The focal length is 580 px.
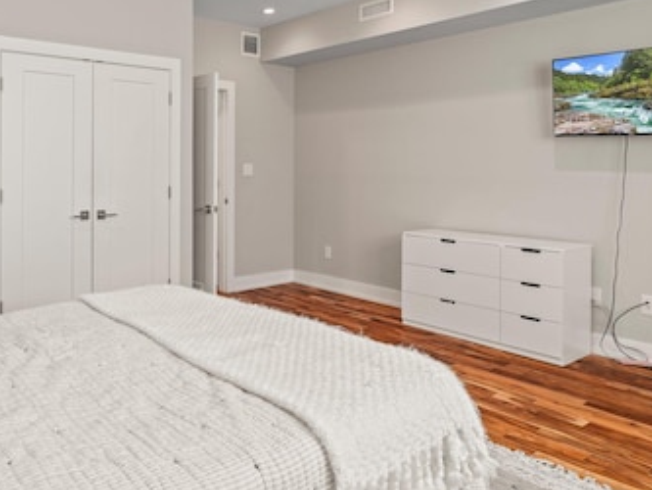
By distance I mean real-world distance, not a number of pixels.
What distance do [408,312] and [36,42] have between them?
350 cm

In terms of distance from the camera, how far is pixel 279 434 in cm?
144

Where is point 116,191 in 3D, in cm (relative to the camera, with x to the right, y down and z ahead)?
(-150, -38, 389)

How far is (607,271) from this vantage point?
14.5ft

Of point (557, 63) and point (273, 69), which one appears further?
point (273, 69)

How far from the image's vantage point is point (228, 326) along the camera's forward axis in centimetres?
227

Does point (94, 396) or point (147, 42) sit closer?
point (94, 396)

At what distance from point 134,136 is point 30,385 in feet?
8.81

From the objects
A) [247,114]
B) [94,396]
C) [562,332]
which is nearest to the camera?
[94,396]

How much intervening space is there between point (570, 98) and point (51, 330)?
375 cm

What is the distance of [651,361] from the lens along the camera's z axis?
14.1 ft

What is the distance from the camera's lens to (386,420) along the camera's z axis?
5.34ft

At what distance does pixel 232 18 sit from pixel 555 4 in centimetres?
269

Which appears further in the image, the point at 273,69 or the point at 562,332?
the point at 273,69

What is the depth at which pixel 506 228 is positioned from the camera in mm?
4841

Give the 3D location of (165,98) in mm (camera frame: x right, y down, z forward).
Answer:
(-1212, -1099, 4103)

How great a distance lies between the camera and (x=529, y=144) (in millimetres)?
4640

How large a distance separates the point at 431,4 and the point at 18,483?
424 centimetres

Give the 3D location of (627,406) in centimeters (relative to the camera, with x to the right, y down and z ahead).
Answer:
(155, 83, 360)

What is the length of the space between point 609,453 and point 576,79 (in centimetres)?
246

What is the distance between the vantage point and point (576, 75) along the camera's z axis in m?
4.27

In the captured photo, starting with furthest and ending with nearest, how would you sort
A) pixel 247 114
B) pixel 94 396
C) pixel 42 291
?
pixel 247 114
pixel 42 291
pixel 94 396

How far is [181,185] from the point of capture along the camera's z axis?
170 inches
